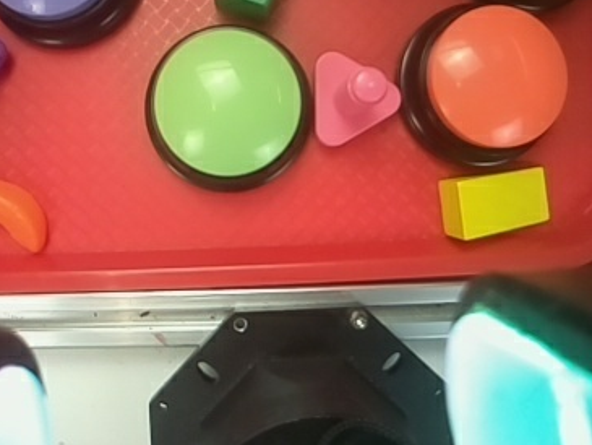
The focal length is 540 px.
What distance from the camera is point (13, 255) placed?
0.907ft

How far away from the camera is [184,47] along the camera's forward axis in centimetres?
25.0

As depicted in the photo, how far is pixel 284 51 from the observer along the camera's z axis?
0.26 m

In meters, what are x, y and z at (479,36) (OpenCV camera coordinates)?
(0.093, -0.093, 0.267)

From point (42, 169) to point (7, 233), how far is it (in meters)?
0.04

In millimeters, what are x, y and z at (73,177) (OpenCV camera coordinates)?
(-120, -23, 280)

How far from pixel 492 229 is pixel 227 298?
0.15 m

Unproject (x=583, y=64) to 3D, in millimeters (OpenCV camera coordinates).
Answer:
(168, -91, 309)

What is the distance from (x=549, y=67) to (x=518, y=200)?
72 millimetres

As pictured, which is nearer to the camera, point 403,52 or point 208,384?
point 208,384

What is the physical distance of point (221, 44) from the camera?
0.25m

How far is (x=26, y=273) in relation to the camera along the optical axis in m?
0.27

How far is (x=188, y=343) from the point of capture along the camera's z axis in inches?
11.41

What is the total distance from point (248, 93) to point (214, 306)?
11.5 centimetres

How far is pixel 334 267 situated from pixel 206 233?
71 millimetres

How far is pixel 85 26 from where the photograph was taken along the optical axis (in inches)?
10.25

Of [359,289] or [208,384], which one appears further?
[359,289]

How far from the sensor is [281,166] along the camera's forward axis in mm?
274

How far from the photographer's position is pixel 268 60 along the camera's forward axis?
0.830 feet

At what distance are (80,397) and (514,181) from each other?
0.26 metres
